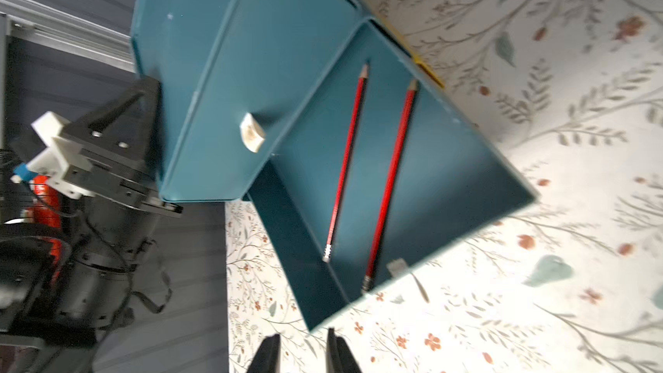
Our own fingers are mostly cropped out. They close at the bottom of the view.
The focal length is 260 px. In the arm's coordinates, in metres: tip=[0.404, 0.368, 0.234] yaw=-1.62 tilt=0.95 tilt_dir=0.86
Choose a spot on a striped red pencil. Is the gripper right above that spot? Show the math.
Striped red pencil: pixel (364, 72)
Spot straight below the gripper: (482, 271)
Gap right in the picture ≈ -0.062 m
Gap up in the picture ≈ 0.168 m
Picture right, in the arm's axes = (cos(yaw), sin(yaw)) = (cos(-1.62), sin(-1.62)) = (-0.049, -0.999)
Picture up, in the arm's axes = (-sin(yaw), cos(yaw)) = (0.999, -0.049)
Move = gap right × picture right + gap up × picture up = -0.062 × (-0.049, -0.999) + 0.168 × (0.999, -0.049) = (0.171, 0.054) m
Goal = tip + move = (0.404, 0.368) + (0.171, 0.054) = (0.575, 0.422) m
Distance to move = √(0.171² + 0.054²) = 0.179 m
Lined up (within 0.02 m)? 0.179 ≥ 0.02, so no
